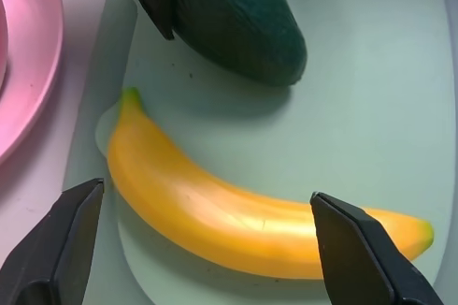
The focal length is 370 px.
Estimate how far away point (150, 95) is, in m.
0.214
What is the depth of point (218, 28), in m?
0.183
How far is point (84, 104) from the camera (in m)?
0.217
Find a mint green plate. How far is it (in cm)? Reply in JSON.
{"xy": [361, 133], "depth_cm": 19.8}
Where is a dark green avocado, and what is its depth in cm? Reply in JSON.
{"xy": [232, 14], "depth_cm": 17.6}
